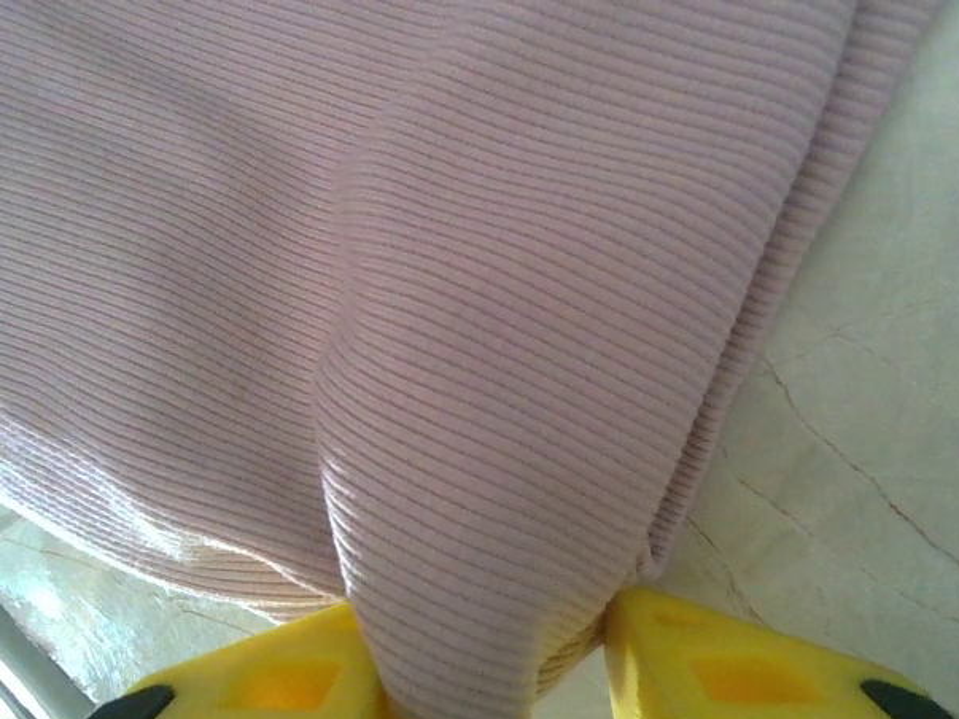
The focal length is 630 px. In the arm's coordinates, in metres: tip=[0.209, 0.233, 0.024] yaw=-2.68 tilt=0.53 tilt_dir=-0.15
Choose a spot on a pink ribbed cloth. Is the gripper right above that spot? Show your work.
Pink ribbed cloth: at (477, 400)
Going straight down, the gripper lands at: (511, 619)
Gap right in the image ~ 0.002 m
Gap up in the image ~ 0.036 m
Image right, in the arm's axes = (cos(yaw), sin(yaw)) = (cos(-2.68), sin(-2.68)) = (-0.895, -0.445)
Image up, in the arm's axes = (-sin(yaw), cos(yaw)) = (0.445, -0.895)
Move = gap right * image right + gap up * image up = 0.002 * (-0.895, -0.445) + 0.036 * (0.445, -0.895) = (0.014, -0.033) m
New position = tip + move = (0.209, 0.233) + (0.014, -0.033) = (0.223, 0.200) m
Length of the move = sqrt(0.014**2 + (-0.033)**2) = 0.036 m
Lined up (within 0.02 m)? 0.036 >= 0.02, so no
